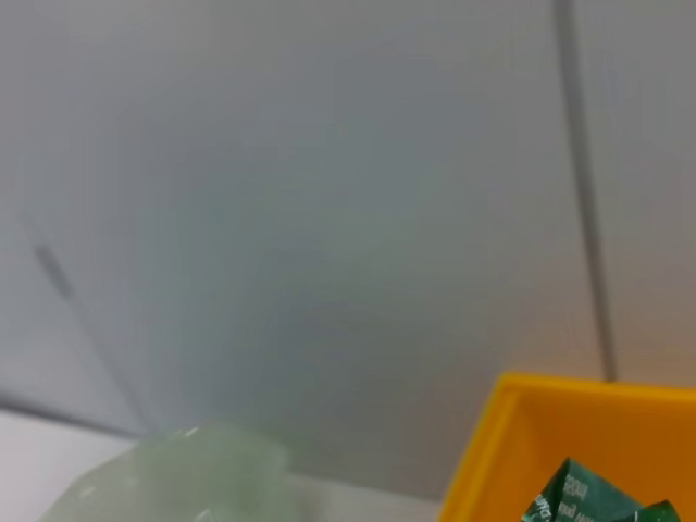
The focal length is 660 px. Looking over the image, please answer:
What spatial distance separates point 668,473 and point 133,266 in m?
0.337

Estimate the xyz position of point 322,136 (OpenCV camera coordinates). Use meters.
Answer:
(-0.015, -0.059, 0.308)

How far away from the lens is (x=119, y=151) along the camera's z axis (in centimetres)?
37.9

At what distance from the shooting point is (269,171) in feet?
1.100

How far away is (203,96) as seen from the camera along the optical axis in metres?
0.327

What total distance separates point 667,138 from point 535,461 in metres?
0.193

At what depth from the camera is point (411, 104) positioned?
280mm

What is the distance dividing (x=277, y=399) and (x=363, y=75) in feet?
0.816

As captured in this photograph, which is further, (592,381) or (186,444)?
(186,444)

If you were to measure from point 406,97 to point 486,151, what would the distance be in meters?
0.041

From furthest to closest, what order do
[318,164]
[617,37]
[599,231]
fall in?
[318,164] → [599,231] → [617,37]

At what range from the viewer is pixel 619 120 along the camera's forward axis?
24.7 cm

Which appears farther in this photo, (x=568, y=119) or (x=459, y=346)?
(x=459, y=346)

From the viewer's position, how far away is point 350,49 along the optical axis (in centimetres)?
27.7

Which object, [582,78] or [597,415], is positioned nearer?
[582,78]

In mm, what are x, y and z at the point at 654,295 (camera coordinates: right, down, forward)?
(127, 14, 282)

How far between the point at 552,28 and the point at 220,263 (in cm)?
23.3

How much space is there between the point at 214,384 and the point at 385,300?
18.3cm

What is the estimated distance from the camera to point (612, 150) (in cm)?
25.5

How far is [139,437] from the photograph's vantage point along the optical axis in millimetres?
588

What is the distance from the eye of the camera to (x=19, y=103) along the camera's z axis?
1.313 ft

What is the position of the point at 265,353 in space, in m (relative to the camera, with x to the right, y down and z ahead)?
(-0.058, 0.059, 0.427)

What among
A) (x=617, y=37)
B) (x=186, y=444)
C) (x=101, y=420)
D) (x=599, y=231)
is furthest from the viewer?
(x=101, y=420)
